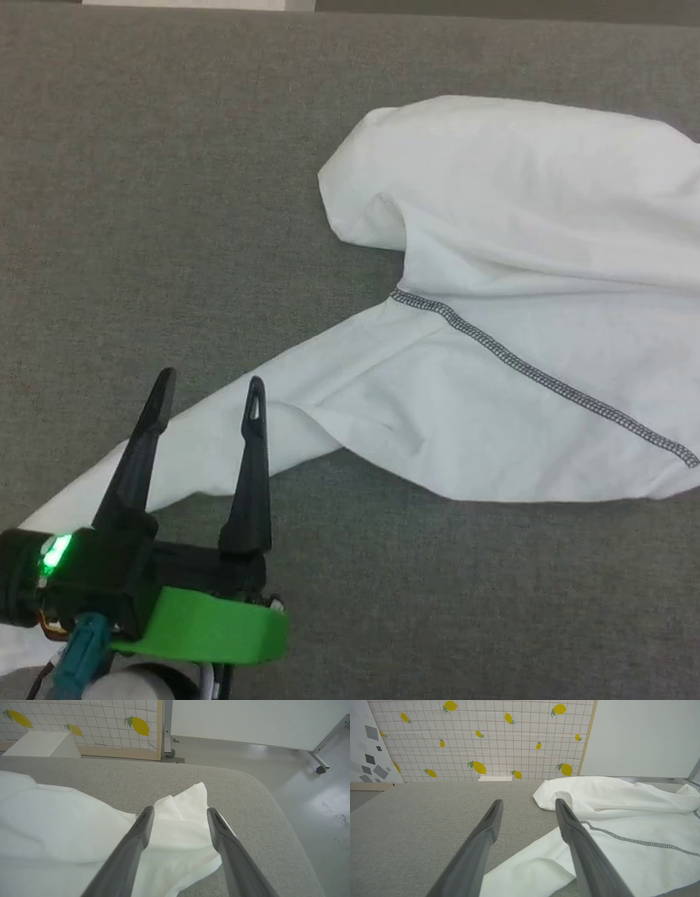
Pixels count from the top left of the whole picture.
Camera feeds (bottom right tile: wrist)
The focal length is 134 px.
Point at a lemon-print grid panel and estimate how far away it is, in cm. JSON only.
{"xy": [487, 741], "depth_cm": 81.9}
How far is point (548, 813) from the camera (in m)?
0.277
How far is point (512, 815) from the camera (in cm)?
27.1
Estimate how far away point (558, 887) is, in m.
0.160
